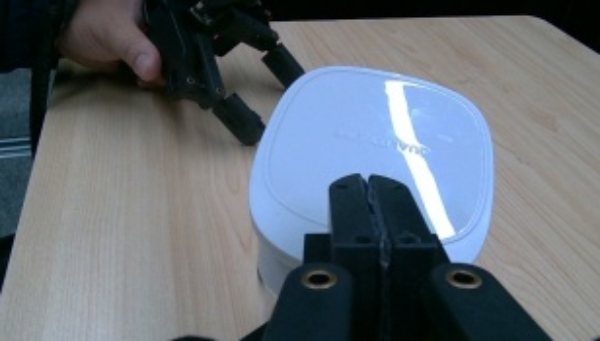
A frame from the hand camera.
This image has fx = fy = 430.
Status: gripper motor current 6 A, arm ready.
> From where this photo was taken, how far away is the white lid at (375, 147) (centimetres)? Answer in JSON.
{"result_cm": 14.0}
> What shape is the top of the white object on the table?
It is a square with generously rounded corners.
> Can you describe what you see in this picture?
A glossy white container with a rounded-square top sits on a light wooden table, with black gripper fingers in front of it and a hand beside another black gripper behind it.
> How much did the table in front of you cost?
Can't tell from the photo.
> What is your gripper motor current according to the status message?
The gripper motor current is 6 A.
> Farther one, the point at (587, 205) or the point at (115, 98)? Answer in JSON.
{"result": "point at (115, 98)"}
